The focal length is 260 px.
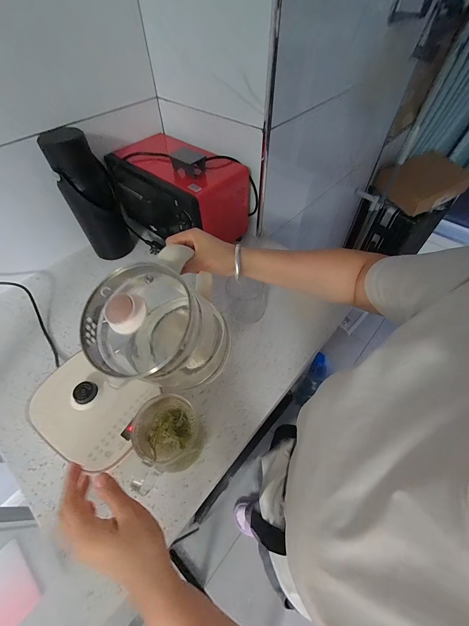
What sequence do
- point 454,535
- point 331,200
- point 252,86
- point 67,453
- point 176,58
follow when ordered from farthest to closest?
point 331,200 > point 176,58 > point 252,86 > point 67,453 > point 454,535

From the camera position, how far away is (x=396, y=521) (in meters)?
0.17

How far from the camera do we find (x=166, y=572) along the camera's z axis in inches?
9.69

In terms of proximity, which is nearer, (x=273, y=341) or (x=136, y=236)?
(x=273, y=341)

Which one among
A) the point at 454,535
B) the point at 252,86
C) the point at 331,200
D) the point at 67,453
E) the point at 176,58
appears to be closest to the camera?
the point at 454,535

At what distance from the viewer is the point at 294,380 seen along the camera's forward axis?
1.687 ft

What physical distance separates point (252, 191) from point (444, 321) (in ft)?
1.91

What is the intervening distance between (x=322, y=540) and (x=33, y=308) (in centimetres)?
71.2

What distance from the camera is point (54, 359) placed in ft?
1.80

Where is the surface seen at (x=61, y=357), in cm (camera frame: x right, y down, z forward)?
(-36.4, 9.4, 55.3)

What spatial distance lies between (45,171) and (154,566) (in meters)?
0.78

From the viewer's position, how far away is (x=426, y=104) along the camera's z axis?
48.17 inches

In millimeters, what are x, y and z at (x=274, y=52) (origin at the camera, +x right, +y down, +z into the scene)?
(71, -466, 469)

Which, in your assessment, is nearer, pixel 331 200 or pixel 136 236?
pixel 136 236

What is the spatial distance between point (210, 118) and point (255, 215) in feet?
0.83

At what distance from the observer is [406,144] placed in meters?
1.40

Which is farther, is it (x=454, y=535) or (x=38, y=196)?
(x=38, y=196)

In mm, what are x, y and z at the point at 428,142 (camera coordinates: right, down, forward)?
(1059, -933, 1432)

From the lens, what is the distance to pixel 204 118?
2.173 ft

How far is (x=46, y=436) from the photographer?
0.43 metres

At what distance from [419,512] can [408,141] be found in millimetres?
1771

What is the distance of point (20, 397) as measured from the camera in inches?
19.72

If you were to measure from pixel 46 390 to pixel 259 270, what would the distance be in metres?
0.44
